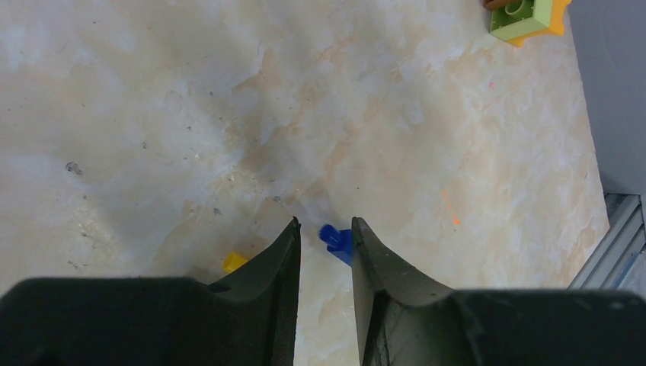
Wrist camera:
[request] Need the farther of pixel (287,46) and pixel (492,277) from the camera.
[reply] pixel (492,277)
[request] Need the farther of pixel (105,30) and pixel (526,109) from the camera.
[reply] pixel (526,109)
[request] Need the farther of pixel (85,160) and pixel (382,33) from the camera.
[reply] pixel (382,33)
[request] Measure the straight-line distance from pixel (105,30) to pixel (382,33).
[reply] 14 cm
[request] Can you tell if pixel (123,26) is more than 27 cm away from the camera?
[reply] no
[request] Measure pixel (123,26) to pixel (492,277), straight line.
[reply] 29 cm
